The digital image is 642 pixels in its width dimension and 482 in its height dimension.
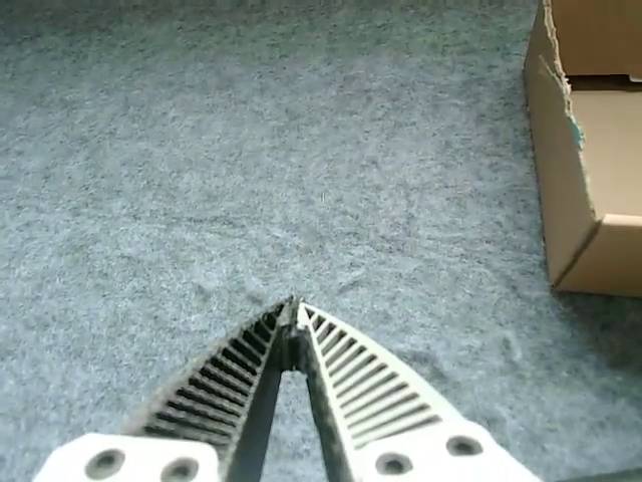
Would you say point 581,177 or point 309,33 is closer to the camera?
point 581,177

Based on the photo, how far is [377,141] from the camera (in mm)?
253

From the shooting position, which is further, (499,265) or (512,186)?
(512,186)

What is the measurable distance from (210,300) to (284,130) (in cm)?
11.3

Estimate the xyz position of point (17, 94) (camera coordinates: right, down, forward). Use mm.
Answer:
(-218, -105, 325)

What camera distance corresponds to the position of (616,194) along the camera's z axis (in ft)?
0.693

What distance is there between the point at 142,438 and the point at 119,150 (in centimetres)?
23.9

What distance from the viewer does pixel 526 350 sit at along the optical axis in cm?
18.1

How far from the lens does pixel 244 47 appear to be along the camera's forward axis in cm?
31.8

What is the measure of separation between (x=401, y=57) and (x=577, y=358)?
0.203 m

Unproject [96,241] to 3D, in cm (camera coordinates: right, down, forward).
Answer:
(-11.9, 0.0, 24.2)

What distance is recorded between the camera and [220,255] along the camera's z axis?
22.6 centimetres

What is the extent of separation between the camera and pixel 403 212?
0.225m

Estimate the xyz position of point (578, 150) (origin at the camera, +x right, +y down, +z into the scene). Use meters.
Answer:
(0.093, -0.033, 0.165)

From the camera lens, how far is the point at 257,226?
23.2 centimetres

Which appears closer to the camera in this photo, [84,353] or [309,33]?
[84,353]

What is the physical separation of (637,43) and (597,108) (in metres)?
0.037

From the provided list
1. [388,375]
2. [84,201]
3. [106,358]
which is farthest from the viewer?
[84,201]

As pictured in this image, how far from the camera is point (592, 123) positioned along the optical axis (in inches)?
9.29

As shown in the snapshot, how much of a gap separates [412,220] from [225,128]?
131mm

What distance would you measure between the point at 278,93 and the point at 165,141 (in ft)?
0.249

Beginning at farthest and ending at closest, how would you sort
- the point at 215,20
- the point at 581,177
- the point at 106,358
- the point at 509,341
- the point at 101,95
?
the point at 215,20 > the point at 101,95 > the point at 106,358 > the point at 509,341 > the point at 581,177

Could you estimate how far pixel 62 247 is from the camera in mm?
243
